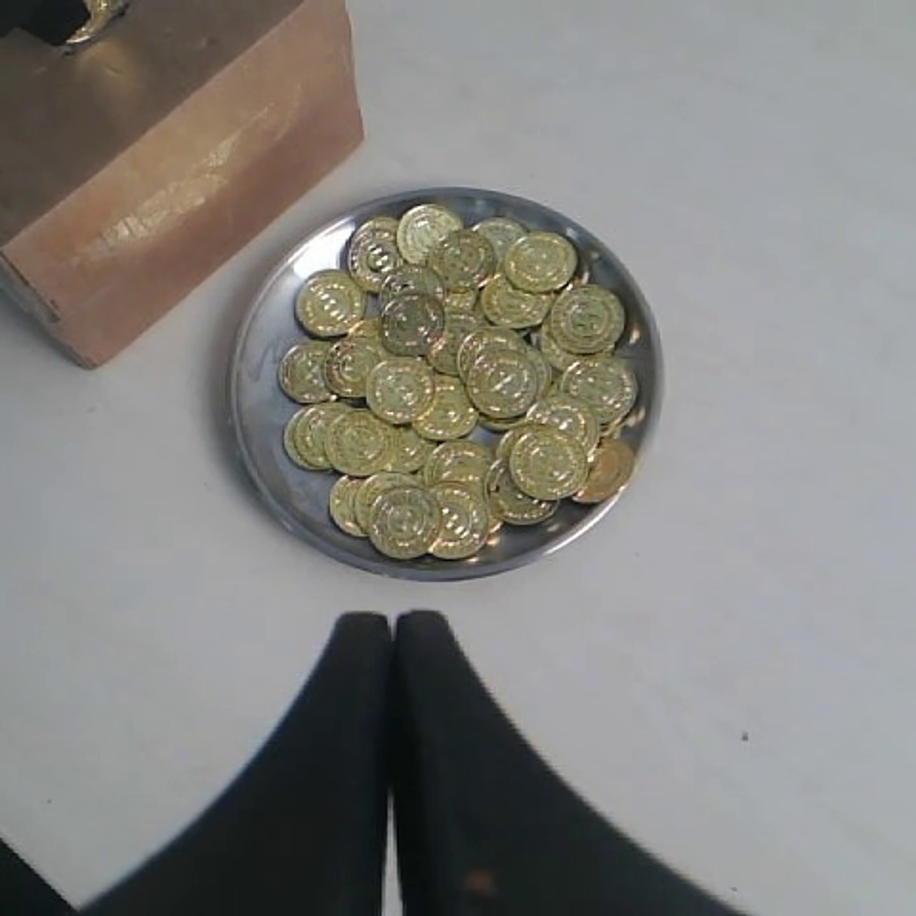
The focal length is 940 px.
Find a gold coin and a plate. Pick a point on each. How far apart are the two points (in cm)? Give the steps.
Gold coin: pixel (331, 304), depth ~ 47.0 cm
Plate: pixel (292, 491), depth ~ 43.4 cm
Gap in the image plane ~ 9.2 cm
Depth gap = 47.0 - 43.4 = 3.6 cm
Total distance = sqrt(gap in the image plane**2 + depth gap**2) = sqrt(9.2**2 + 3.6**2) = 9.9 cm
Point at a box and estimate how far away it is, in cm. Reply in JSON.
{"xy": [105, 172], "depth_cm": 39.7}
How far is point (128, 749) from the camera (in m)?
0.403
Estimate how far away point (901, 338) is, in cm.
42.9
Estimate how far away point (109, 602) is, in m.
0.430
